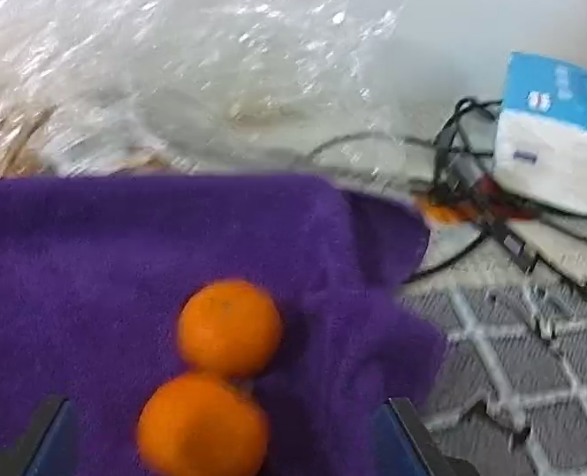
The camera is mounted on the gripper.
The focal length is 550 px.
estimated 3D distance, the spot at (467, 320) to the plain purple terry towel at (55, 273) (mm): 198
the spot at (439, 139) z-depth (mm): 370
the spot at (65, 296) / the spot at (439, 139) distance (mm): 265
